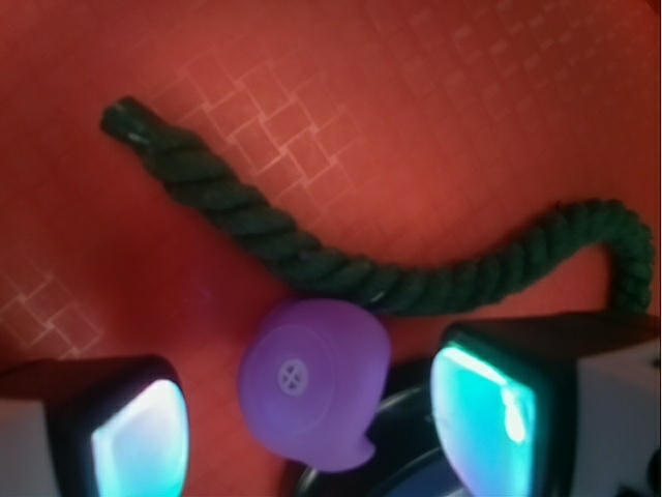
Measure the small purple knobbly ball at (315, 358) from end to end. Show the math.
Real span ≈ 3.1 cm
Opposite edges: (298, 460), (326, 300)
Apparent span = √((326 − 298)² + (460 − 300)²) = 162 px
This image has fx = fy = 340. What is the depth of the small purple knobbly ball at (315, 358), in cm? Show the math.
Distance = focal length × real span / apparent span = 340 × 3.1 / 162 = 6.5 cm
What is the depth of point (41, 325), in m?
0.07
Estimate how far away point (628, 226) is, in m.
0.09
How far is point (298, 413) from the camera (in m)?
0.06
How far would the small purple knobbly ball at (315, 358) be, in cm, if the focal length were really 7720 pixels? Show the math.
Distance = focal length × real span / apparent span = 7720 × 3.1 / 162 = 147.7 cm
